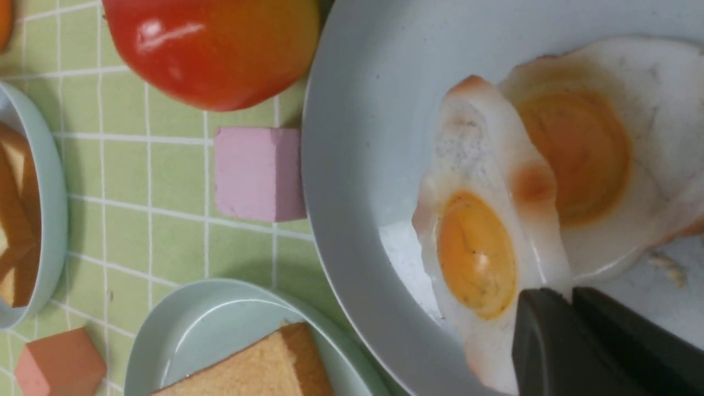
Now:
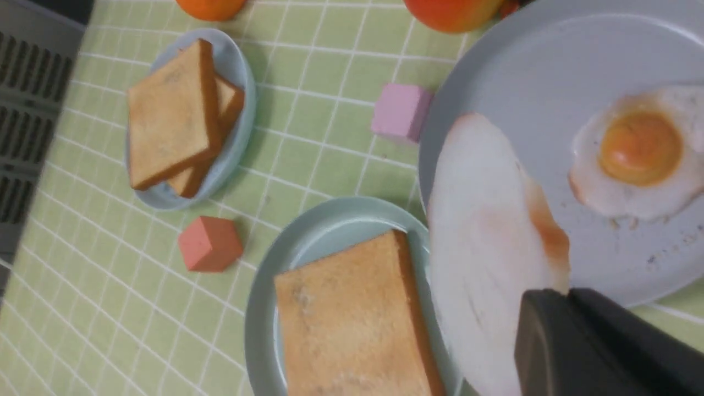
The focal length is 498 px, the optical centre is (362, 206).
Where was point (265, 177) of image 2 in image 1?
[100, 264]
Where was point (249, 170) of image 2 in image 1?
[81, 257]
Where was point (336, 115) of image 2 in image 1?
[153, 165]
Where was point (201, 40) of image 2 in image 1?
out of view
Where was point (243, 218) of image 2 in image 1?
[93, 323]
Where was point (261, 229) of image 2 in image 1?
[115, 336]
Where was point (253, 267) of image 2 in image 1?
[119, 389]
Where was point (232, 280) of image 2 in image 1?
out of view
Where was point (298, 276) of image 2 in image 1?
out of view
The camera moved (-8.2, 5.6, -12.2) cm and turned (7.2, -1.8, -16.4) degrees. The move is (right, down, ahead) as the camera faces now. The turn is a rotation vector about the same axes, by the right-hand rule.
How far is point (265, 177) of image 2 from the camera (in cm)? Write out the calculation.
Same point in image 1: (100, 264)
Lens distortion: small
With the camera's turn undone = (100, 264) rotated by (-7.2, 1.8, 16.4) degrees = (102, 252)
Shift in x = 102 - 265 = -163 px
Pixels from centre = 102 - 362 = -260 px
Depth = (focal length * move right - pixels from centre * move ahead) / shift = (498 * (-8.2) - (-260) * (-12.2)) / (-163) = (-4083.6 - 3172) / (-163) = -7255.6 / (-163) = 44.5 cm
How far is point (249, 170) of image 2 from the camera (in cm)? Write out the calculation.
Same point in image 1: (81, 257)
Lens distortion: small
With the camera's turn undone = (81, 257) rotated by (-7.2, 1.8, 16.4) degrees = (87, 240)
Shift in x = 87 - 249 = -162 px
Pixels from centre = 87 - 362 = -275 px
Depth = (focal length * move right - pixels from centre * move ahead) / shift = (498 * (-8.2) - (-275) * (-12.2)) / (-162) = (-4083.6 - 3355) / (-162) = -7438.6 / (-162) = 45.9 cm
